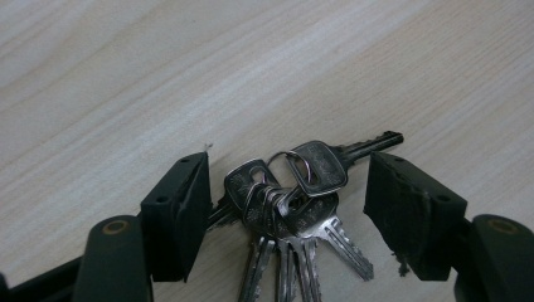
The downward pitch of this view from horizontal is 84 deg.
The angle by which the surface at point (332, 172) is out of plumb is 68 deg.
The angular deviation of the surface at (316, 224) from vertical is 78 deg.
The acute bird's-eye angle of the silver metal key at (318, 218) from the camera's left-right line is 34 deg.
